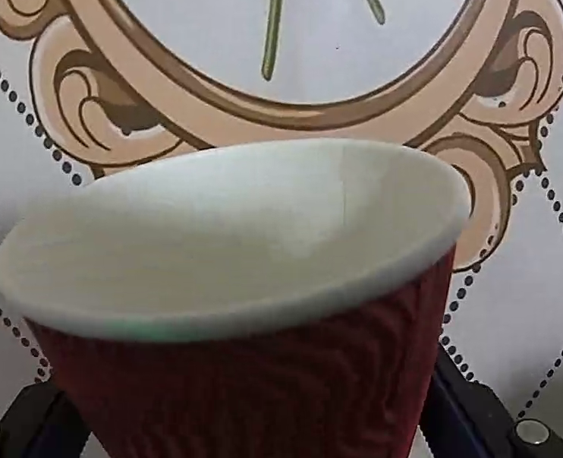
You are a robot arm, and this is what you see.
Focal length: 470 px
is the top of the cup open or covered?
the top of the cup is open, with no lid on it.

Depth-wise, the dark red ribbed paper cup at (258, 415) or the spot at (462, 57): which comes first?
The dark red ribbed paper cup at (258, 415)

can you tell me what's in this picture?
a dark red ribbed paper cup with a white rim and inside is seen close up between dark gripper fingers, in front of a white surface printed with an ornate tan frame and dotted lines.

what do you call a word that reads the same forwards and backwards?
a palindrome

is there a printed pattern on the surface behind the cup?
yes, there is

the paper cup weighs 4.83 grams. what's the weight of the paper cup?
4.83 grams

